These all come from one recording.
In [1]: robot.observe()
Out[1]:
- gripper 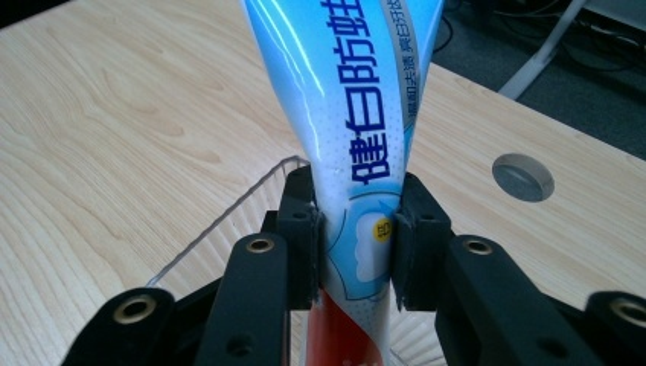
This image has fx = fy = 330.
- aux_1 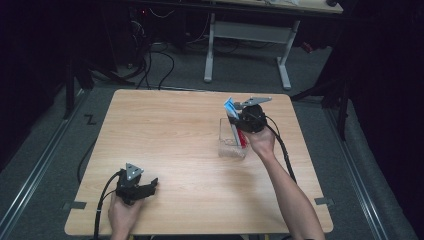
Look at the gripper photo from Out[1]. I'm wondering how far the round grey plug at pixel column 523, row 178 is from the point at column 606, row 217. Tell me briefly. ~63mm
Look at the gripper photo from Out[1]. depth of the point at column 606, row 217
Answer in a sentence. It's roughly 254mm from the lens.
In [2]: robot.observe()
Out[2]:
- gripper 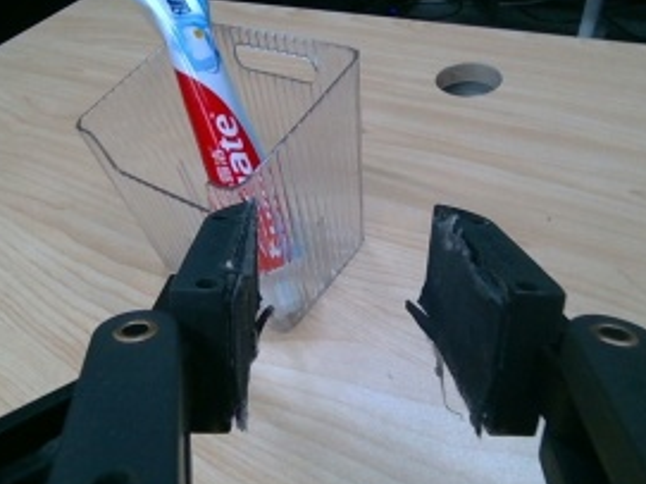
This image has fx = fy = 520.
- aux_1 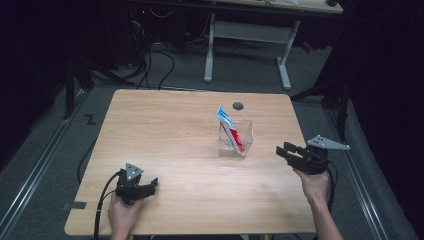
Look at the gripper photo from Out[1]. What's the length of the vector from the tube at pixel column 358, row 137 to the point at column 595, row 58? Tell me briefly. Around 1759mm, point to point.
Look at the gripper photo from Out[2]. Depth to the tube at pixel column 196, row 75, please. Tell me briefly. 232mm, roughly.
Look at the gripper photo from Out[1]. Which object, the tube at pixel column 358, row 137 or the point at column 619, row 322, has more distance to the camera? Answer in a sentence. It's the tube at pixel column 358, row 137.
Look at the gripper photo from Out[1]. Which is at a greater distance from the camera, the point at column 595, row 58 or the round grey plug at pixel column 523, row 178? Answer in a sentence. The point at column 595, row 58 is the farther one.
